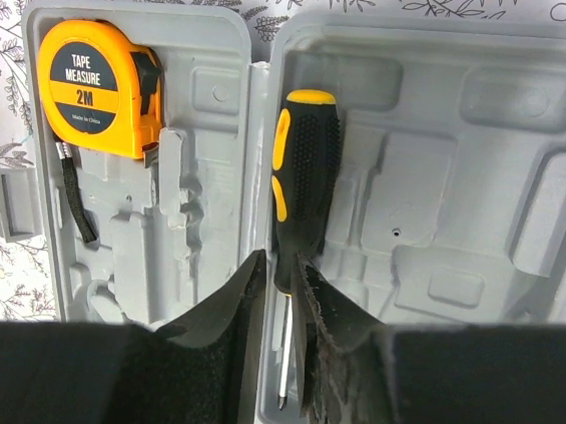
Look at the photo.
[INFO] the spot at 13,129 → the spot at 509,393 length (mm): 284
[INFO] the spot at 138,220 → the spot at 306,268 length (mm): 113
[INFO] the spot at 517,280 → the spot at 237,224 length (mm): 117
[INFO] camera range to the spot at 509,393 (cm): 3.0
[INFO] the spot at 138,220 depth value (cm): 19.9
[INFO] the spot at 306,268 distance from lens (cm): 12.1
